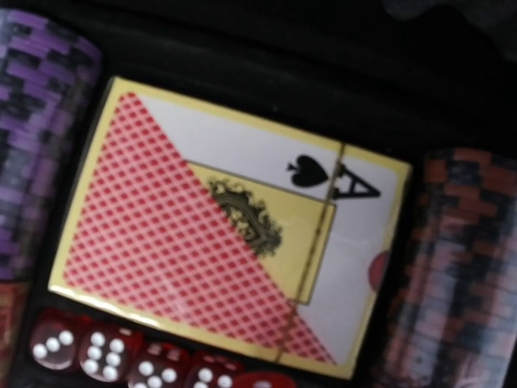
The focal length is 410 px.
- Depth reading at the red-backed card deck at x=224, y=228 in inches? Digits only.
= 4.4
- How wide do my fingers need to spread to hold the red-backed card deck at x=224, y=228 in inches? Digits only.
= 3.5
